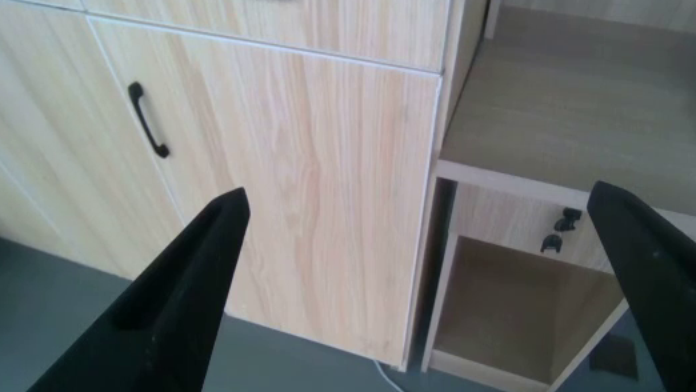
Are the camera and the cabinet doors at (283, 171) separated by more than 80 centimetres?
no
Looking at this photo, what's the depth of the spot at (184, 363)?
9.1 centimetres
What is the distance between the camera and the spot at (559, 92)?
59.2 centimetres
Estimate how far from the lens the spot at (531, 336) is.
91.8 centimetres
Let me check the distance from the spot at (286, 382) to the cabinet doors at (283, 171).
59.2 centimetres
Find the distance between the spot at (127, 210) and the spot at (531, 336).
86.2 centimetres
